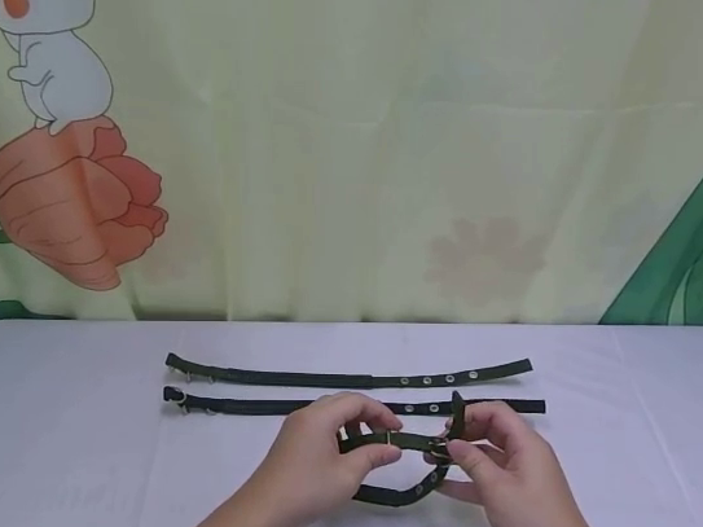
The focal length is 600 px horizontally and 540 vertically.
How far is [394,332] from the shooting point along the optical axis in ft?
2.57

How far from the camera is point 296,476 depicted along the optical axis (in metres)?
0.44

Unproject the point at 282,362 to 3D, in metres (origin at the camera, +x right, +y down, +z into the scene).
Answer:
(-0.084, 0.132, 0.715)

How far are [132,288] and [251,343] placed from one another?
18.4 centimetres

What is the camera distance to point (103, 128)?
624 millimetres

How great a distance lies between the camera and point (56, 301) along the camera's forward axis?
2.451 feet

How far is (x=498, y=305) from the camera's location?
0.80 meters

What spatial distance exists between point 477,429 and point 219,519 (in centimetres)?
22.9

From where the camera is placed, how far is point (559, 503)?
43.9 cm

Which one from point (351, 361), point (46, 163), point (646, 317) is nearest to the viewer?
point (46, 163)

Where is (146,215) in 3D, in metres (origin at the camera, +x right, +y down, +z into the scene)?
(-0.241, -0.061, 0.698)

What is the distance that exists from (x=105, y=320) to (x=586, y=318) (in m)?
0.64

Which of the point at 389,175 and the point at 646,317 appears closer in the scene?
the point at 389,175

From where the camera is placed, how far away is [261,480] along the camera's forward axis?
45.1 cm

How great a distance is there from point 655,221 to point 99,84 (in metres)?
0.63

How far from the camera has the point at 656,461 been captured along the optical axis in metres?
0.66

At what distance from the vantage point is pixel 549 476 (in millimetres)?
452

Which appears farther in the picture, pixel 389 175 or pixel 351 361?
pixel 351 361

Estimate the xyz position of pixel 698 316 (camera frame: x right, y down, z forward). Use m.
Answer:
(0.456, 0.080, 0.833)

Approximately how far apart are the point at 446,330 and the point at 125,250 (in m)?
0.42

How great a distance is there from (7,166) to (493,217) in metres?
0.51

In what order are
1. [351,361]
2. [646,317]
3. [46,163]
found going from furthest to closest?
[646,317] → [351,361] → [46,163]
